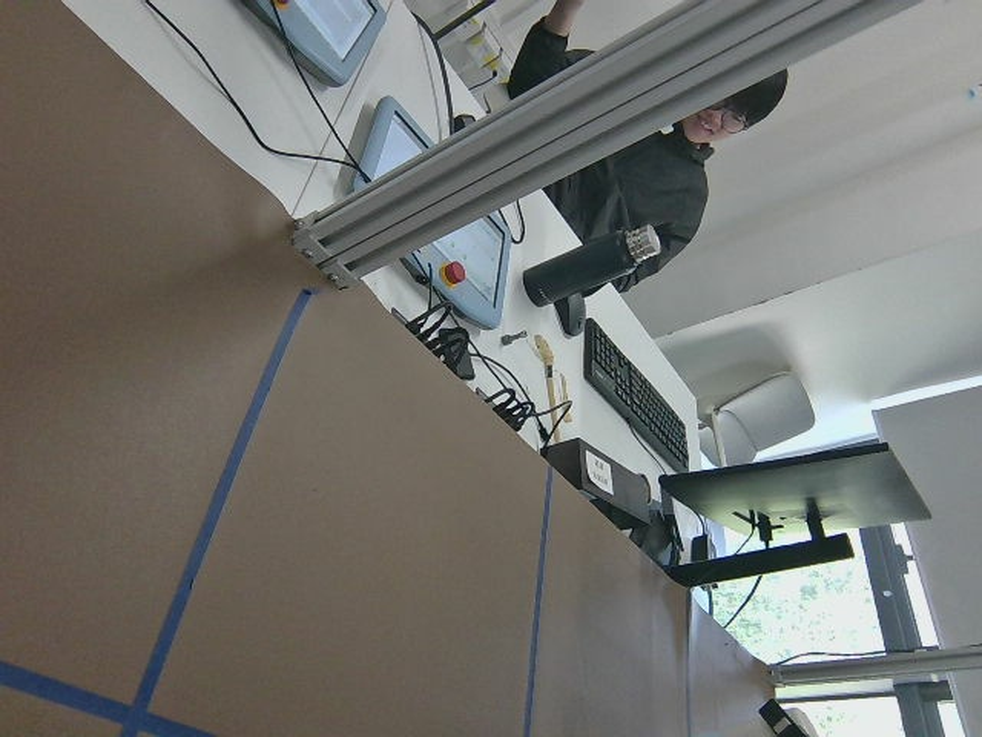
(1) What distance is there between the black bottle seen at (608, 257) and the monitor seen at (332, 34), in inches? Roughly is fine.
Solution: About 20 in
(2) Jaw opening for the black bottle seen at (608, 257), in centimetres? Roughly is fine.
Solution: About 7 cm
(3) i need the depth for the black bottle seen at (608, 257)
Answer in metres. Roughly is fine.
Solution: About 1.13 m
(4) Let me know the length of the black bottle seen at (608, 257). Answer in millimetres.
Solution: About 231 mm
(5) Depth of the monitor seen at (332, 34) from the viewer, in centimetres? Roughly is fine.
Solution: About 90 cm
